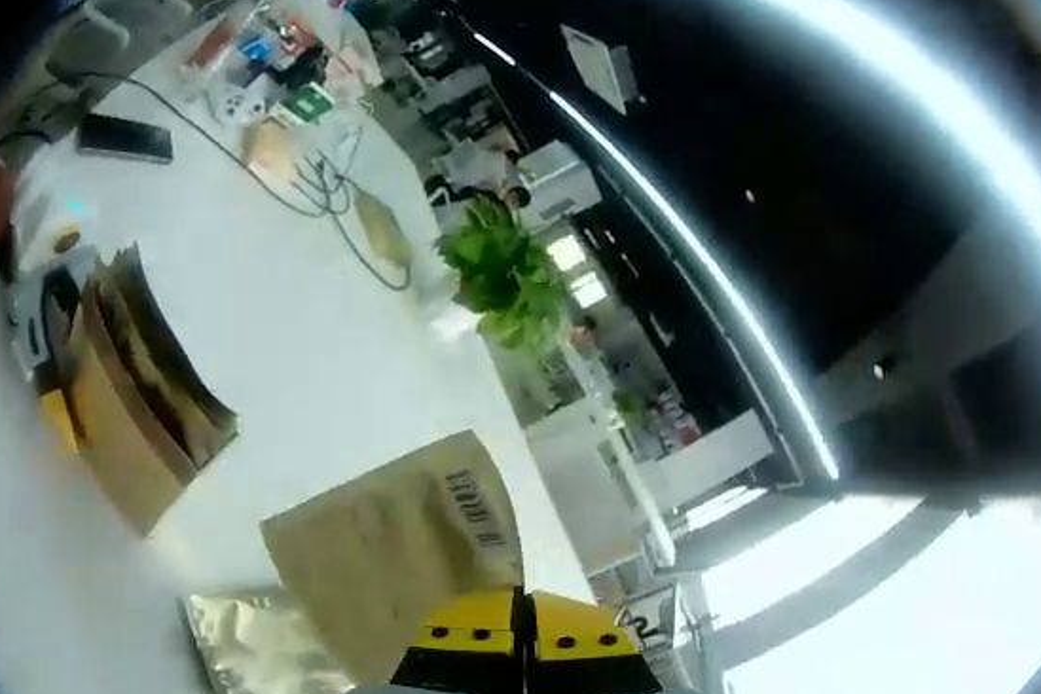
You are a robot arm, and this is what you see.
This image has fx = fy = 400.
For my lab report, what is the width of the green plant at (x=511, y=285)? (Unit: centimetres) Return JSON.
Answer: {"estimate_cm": 20.1}
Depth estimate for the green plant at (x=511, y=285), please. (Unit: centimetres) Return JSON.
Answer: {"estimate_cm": 79.4}
